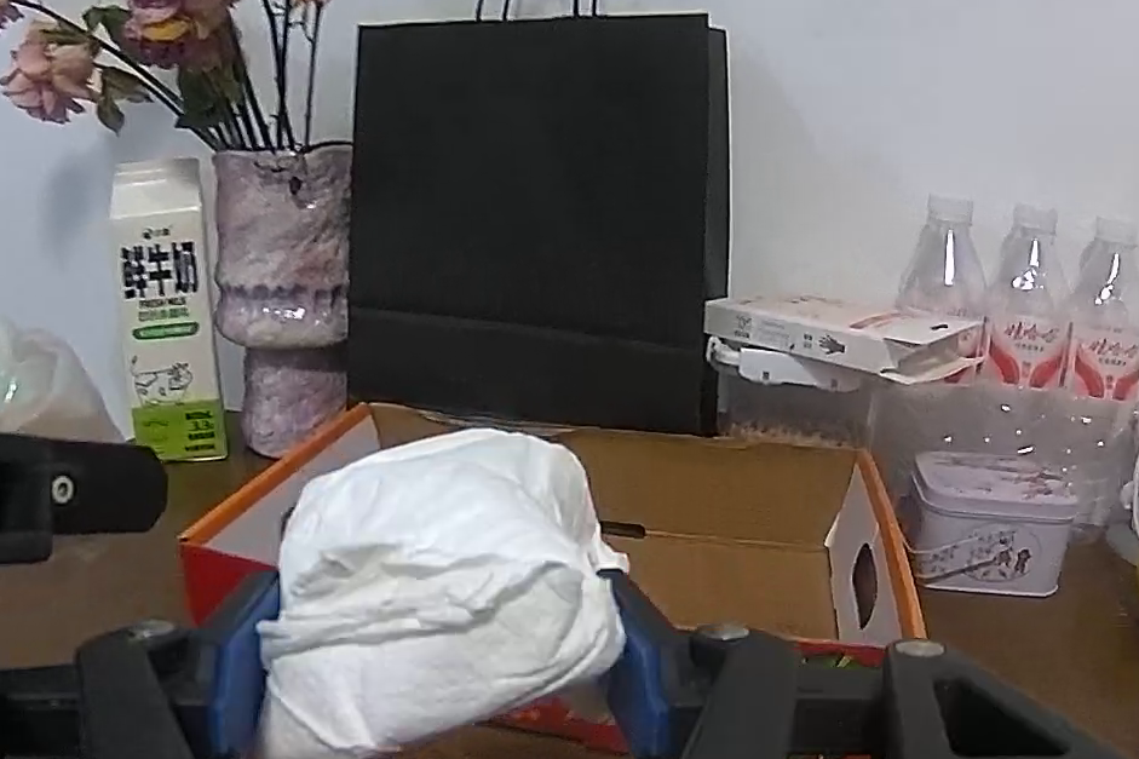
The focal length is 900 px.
Operator: On which side should I place a label so it sits over the white carton near column 170, row 371, right or left?
Robot: left
Operator: If the goal is to get the white carton near column 170, row 371 nearer the photo's vertical midline, should I tap its right or left side?
Robot: left
